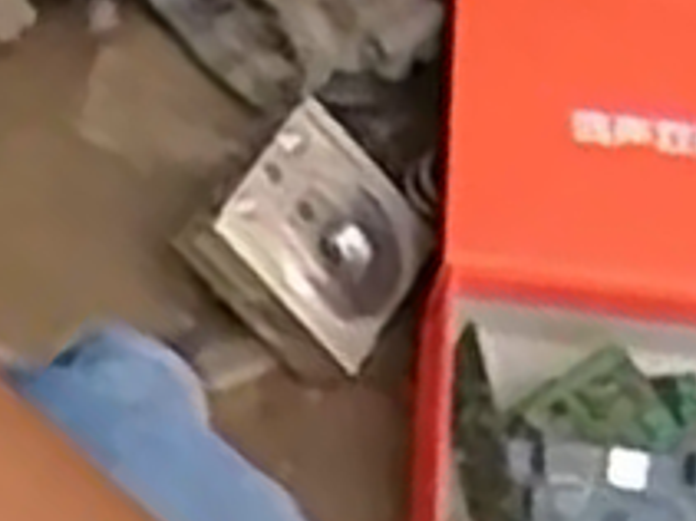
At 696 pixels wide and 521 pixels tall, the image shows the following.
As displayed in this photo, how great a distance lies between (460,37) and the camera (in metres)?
1.002

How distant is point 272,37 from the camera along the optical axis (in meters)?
1.043

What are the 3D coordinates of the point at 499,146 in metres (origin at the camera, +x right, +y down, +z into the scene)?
(0.065, -0.049, 0.979)

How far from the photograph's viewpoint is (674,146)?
3.220 ft

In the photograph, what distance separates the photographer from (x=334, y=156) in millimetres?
975

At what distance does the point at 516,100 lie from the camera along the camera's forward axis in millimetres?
987

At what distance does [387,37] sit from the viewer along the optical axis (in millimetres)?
1023

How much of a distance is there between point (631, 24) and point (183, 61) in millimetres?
209

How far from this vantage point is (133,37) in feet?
3.506

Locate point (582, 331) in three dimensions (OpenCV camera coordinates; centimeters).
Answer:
(9.7, 2.9, 95.9)

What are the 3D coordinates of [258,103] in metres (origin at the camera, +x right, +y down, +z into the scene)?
(-0.041, -0.072, 1.045)

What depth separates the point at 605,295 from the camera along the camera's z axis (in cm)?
96.6

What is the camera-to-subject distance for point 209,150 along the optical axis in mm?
1042
